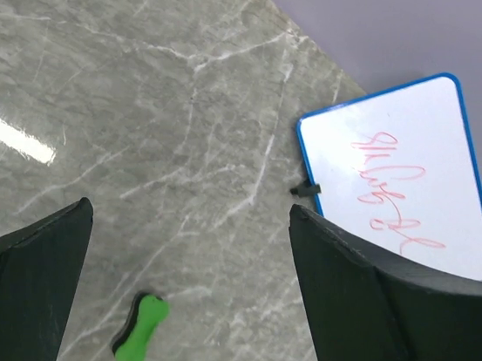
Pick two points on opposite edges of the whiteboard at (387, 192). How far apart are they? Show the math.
Actual size ≈ 21.1 cm
Endpoints: (317, 207), (477, 173)
Size in the image = sqrt((477 - 317)^2 + (207 - 173)^2) = 164 px
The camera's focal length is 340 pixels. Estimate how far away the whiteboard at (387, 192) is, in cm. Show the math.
Depth = focal length * actual size / size in the image = 340 * 21.1 / 164 = 43.7 cm
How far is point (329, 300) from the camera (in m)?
0.102
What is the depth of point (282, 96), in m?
0.487
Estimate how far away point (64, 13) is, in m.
0.350
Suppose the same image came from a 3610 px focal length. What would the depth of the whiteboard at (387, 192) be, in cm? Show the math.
Depth = focal length * actual size / size in the image = 3610 * 21.1 / 164 = 464.5 cm
